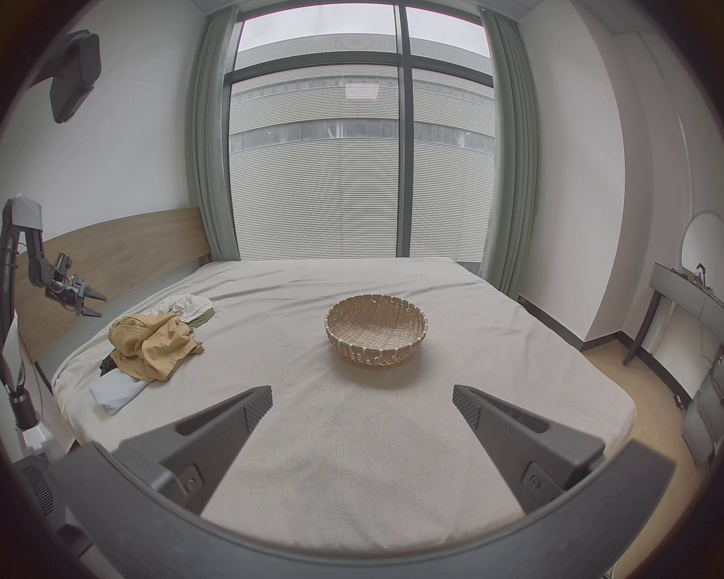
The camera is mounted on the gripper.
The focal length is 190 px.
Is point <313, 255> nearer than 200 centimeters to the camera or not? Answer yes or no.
yes
